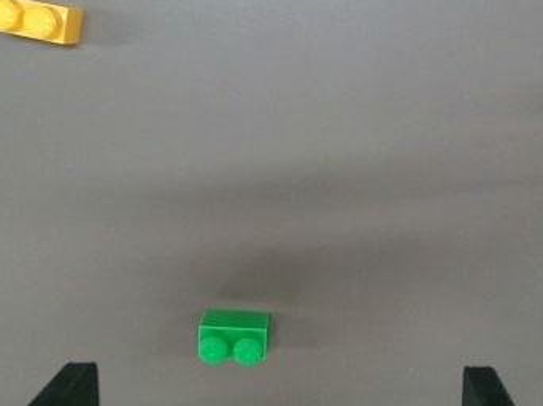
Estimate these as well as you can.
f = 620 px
Looking at the picture, what's the actual width of the green brick @ (x=235, y=337)?
My estimate is 6.2 cm.

what is distance between the yellow block @ (x=34, y=18) and the green brick @ (x=235, y=337)
32.7 cm or so.

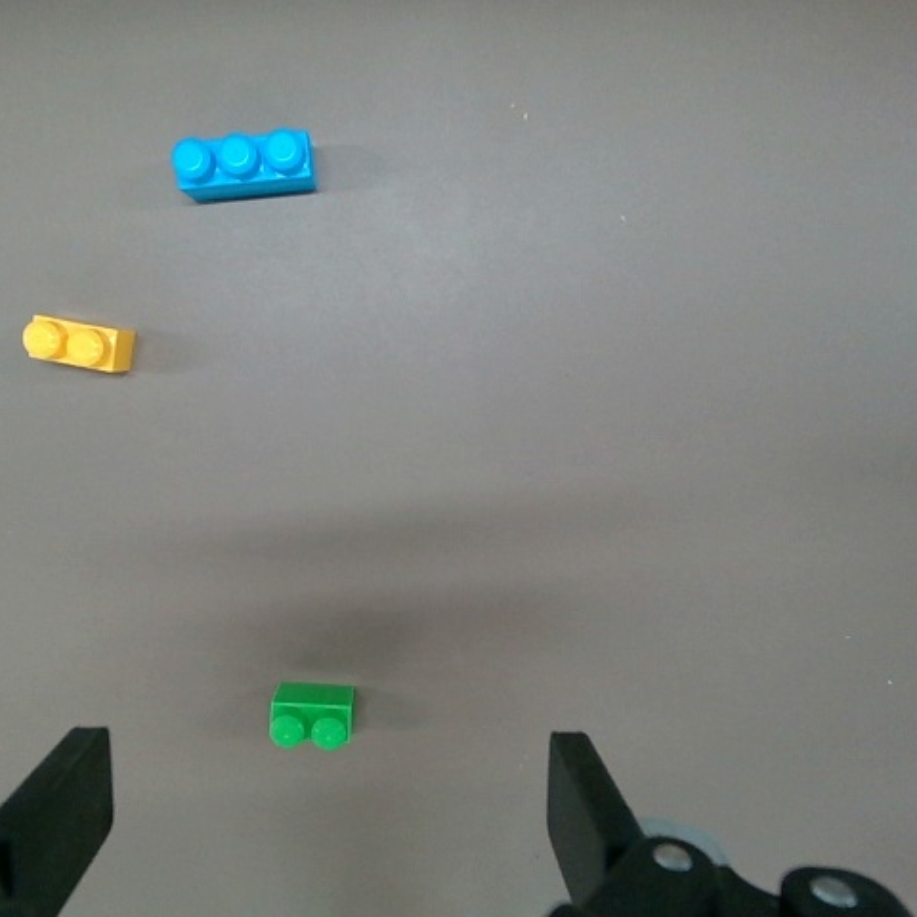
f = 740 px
Looking at the picture, what's the actual width of the green two-stud brick @ (x=312, y=717)?
My estimate is 4.5 cm.

what is distance between the blue three-stud brick @ (x=245, y=161) and the green two-stud brick @ (x=312, y=717)
40.7 cm or so.

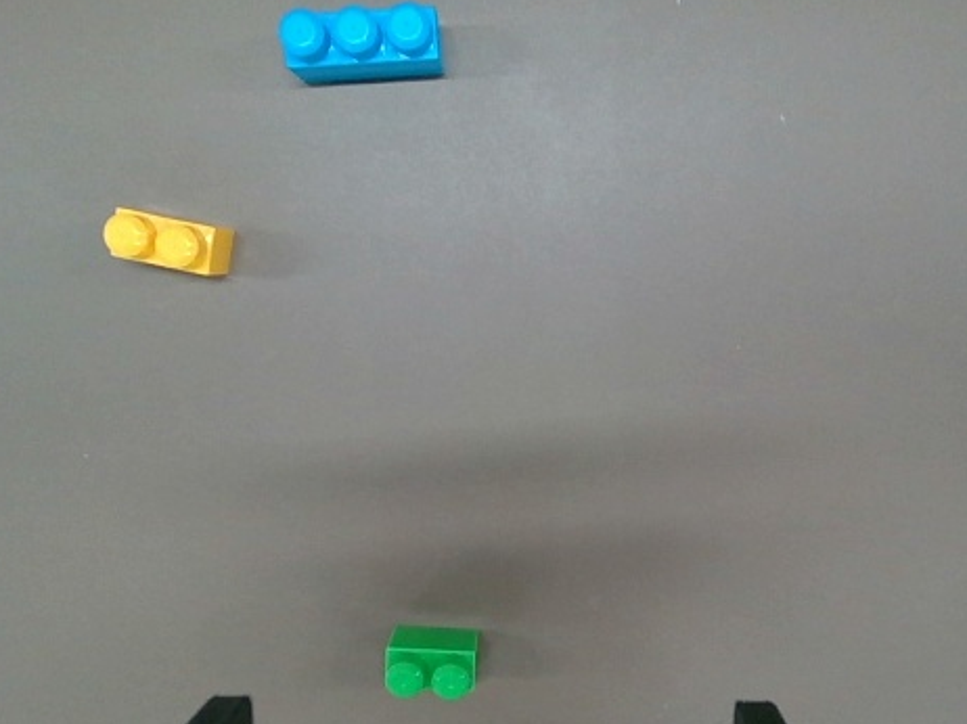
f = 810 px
Looking at the picture, what's the actual width of the yellow block @ (x=168, y=241)?
My estimate is 3.3 cm.

what is distance between the yellow block @ (x=168, y=241) and the blue three-stud brick @ (x=358, y=42)
17.1 cm or so.

